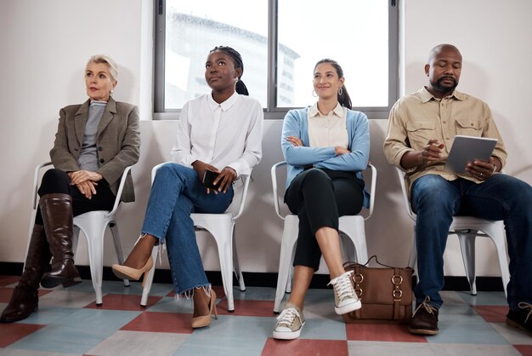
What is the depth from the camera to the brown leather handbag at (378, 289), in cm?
191.1
